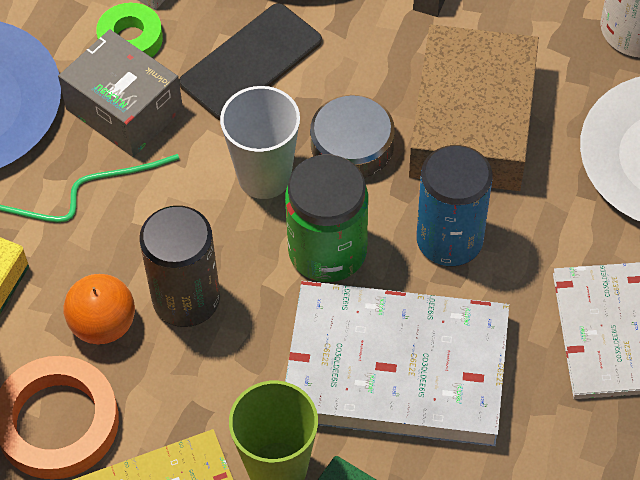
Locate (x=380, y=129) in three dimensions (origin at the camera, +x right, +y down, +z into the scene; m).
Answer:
(0.061, -0.111, 1.663)

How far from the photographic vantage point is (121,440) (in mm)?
1532

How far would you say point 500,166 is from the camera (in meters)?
1.631

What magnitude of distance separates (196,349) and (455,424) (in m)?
0.259

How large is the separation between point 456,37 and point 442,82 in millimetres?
59

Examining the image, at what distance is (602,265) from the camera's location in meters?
1.608

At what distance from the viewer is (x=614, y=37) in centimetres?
173.5

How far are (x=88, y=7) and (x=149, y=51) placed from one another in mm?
99

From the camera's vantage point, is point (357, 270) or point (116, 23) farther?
point (116, 23)

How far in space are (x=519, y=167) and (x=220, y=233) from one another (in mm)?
301

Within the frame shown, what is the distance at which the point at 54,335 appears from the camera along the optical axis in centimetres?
158.8

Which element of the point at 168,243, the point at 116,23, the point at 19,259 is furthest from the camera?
the point at 116,23

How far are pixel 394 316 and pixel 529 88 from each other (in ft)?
0.922

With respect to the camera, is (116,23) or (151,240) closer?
(151,240)

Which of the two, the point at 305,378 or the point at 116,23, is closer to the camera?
the point at 305,378

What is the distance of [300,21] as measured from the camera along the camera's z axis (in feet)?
5.798

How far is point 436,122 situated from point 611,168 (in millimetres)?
184

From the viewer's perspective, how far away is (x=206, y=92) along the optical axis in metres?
1.721

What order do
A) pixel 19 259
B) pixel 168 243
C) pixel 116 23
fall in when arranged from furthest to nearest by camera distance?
pixel 116 23
pixel 19 259
pixel 168 243

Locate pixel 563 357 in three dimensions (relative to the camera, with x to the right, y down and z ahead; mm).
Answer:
(230, 111, 1570)

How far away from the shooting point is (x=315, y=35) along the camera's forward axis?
175.7 centimetres

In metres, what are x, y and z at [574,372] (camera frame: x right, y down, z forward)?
(0.238, 0.124, 1.550)

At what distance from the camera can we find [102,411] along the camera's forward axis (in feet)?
4.989
